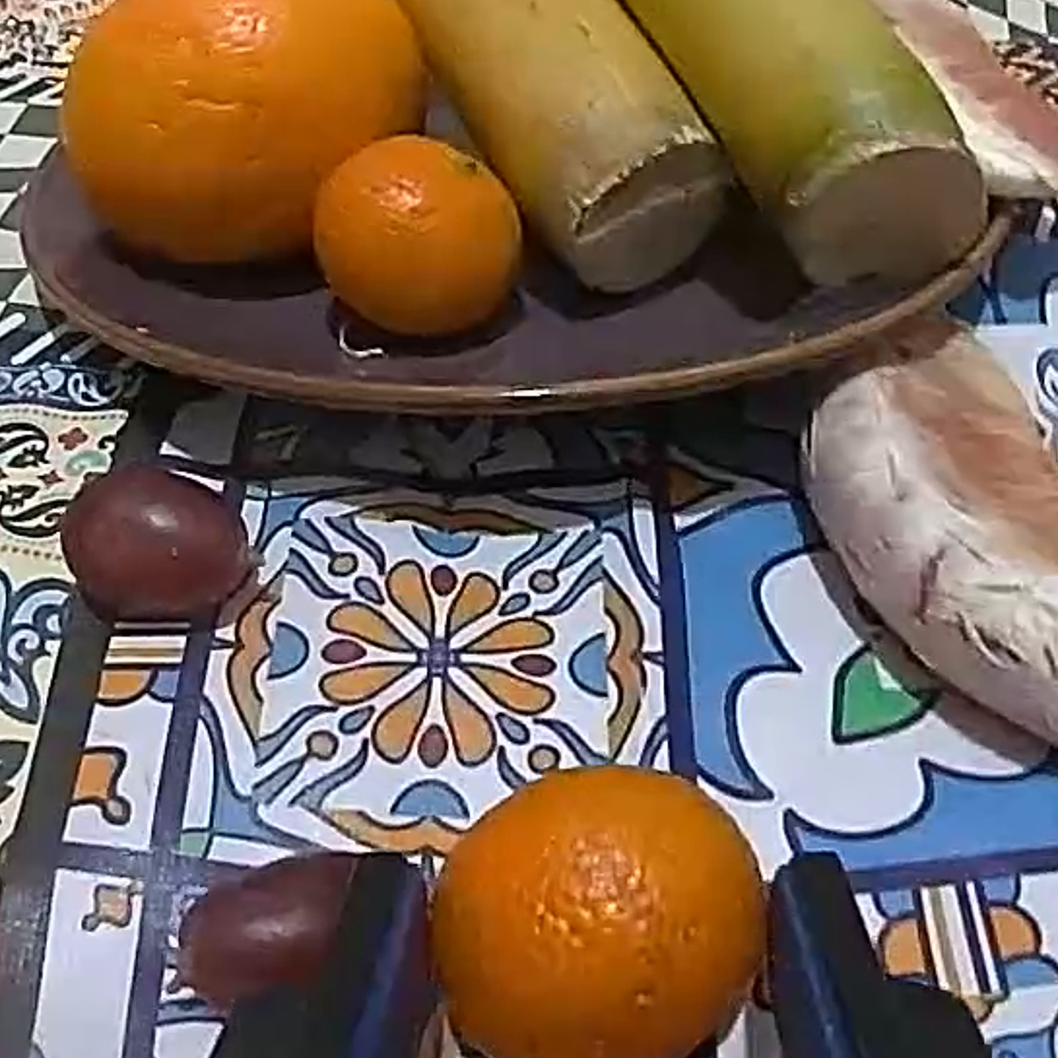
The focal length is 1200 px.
Does the small orange at <598, 917> measure less than 0.024m in width? Nope
Given that the small orange at <598, 917> won't move, must the brown plate at <80, 268> go left or right to reach it? Right
Is the brown plate at <80, 268> located up or down from the small orange at <598, 917>, as seen in the picture? Up
i need to know: does the small orange at <598, 917> go farther from the camera or closer to the camera when it's moved to the brown plate at <80, 268>? Farther
